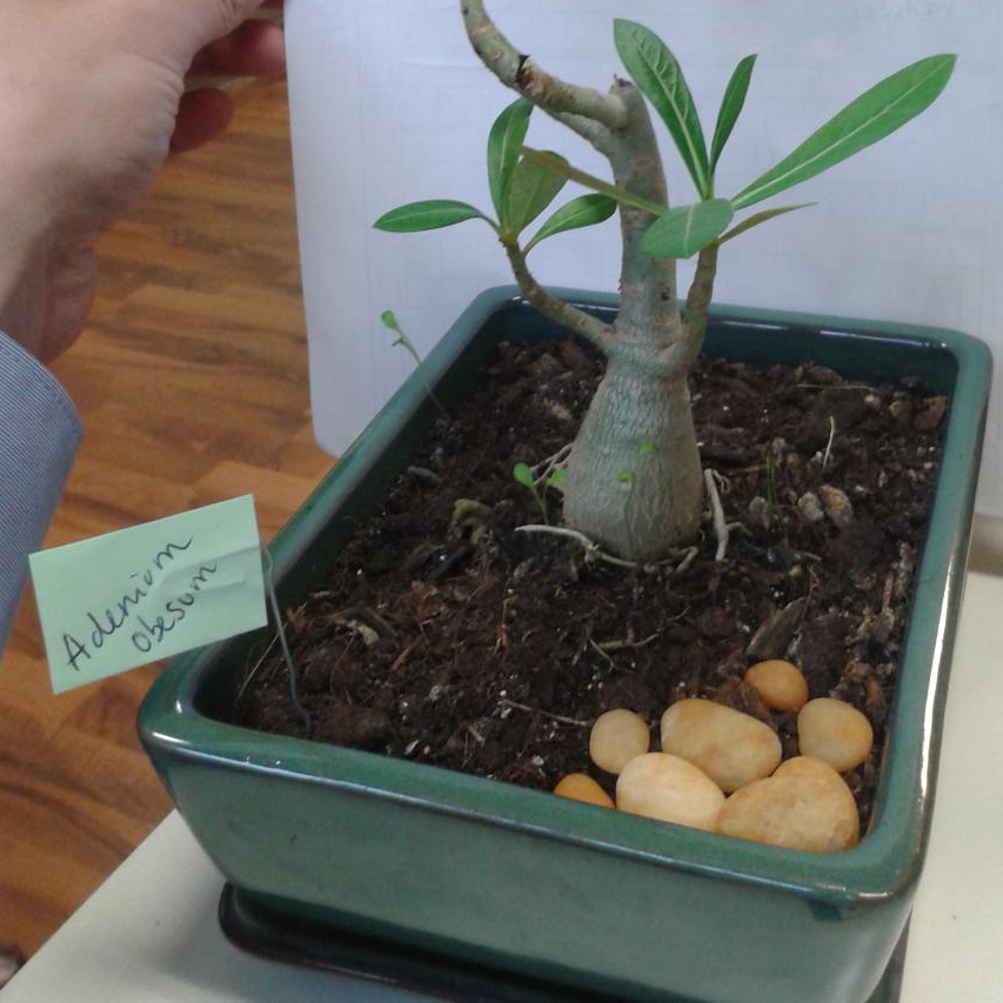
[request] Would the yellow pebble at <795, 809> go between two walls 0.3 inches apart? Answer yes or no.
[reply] no
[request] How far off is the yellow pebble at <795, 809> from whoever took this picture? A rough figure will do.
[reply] around 13 inches
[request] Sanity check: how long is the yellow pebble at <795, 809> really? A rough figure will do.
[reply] around 1 inch
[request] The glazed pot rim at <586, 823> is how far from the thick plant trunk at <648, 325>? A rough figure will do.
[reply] around 5 inches
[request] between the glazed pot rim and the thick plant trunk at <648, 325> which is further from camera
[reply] the thick plant trunk
